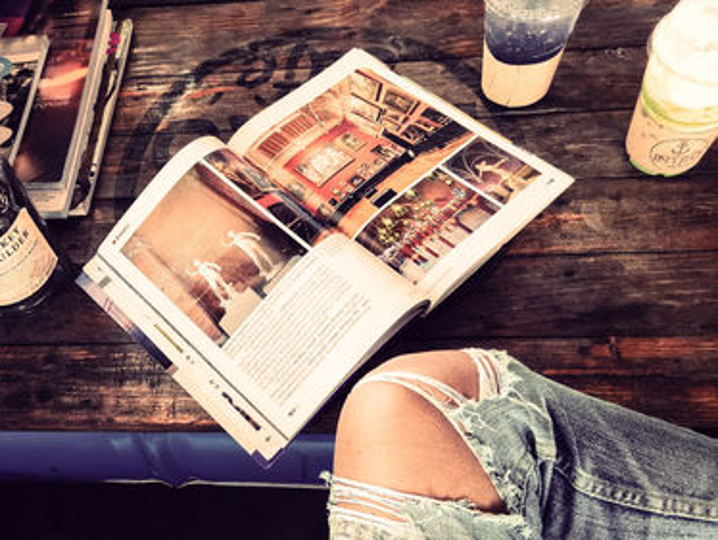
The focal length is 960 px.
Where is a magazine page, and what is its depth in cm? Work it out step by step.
Pixel: (398, 170)
Edge pixels: (256, 116), (525, 223)
Span in the image = sqrt((525 - 256)^2 + (223 - 116)^2) = 289 px
True span: about 25.6 cm
Distance = focal length * true span / span in the image = 960 * 25.6 / 289 = 85.0 cm
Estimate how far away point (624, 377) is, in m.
0.771
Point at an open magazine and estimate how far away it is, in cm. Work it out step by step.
Pixel: (310, 243)
Edge pixels: (144, 343), (498, 135)
Span in the image = sqrt((498 - 144)^2 + (343 - 135)^2) = 411 px
True span: about 35.1 cm
Distance = focal length * true span / span in the image = 960 * 35.1 / 411 = 82.0 cm
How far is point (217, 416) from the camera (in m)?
0.794
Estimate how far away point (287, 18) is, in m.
0.982
